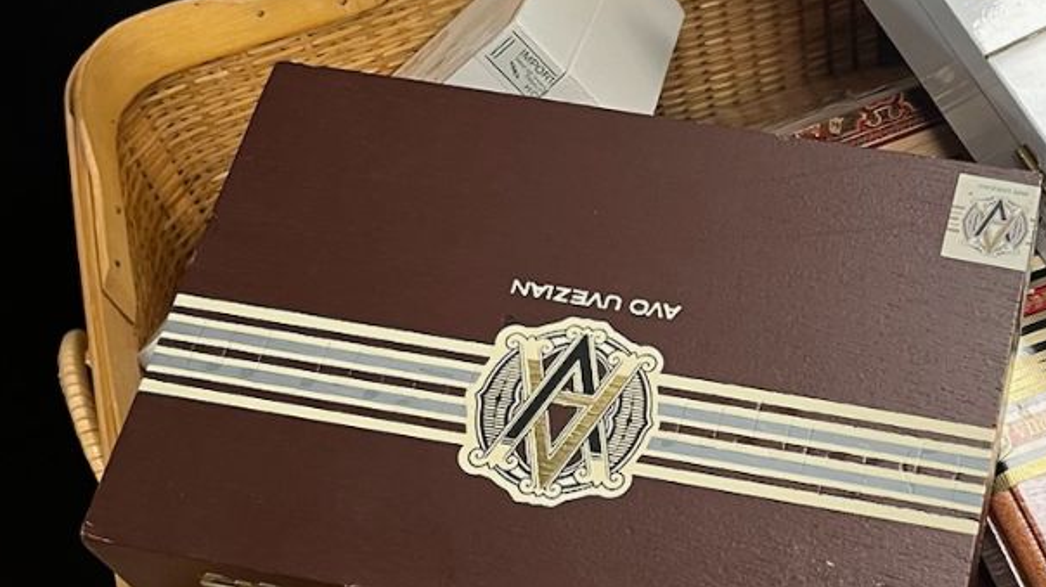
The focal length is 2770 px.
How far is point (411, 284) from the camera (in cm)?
74.4
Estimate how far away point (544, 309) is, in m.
0.739
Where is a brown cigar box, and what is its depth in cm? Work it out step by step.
Pixel: (586, 395)
Edge pixels: (153, 357), (989, 433)
Size in pixels = sqrt((989 - 153)**2 + (433 - 357)**2) = 839 px
Physical size ~ 22.1 cm
Depth = focal length * physical size / size in pixels = 2770 * 22.1 / 839 = 73.0 cm
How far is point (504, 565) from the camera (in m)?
0.704
